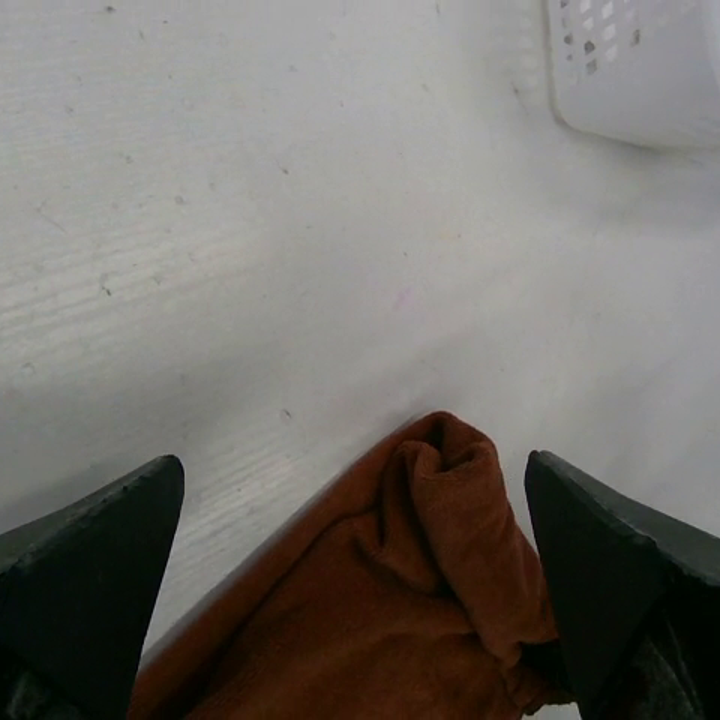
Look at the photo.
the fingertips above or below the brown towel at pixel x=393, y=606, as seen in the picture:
above
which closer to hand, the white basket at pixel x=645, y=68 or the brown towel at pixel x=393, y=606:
the brown towel
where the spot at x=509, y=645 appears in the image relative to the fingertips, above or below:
below
